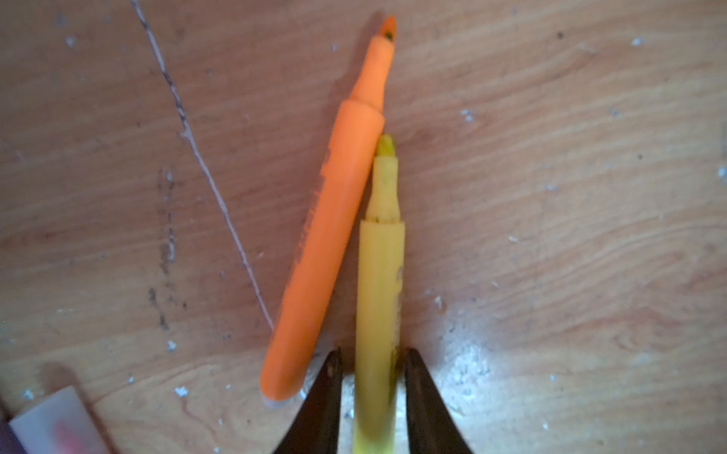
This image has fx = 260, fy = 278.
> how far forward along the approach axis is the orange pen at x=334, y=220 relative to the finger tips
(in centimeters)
~1 cm
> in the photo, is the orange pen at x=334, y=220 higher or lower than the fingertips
Higher
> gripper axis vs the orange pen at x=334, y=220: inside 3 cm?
No
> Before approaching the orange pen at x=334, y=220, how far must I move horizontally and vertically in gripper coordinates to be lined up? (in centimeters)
Left by 1 cm / up by 5 cm
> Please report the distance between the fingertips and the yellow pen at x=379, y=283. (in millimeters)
~35 mm
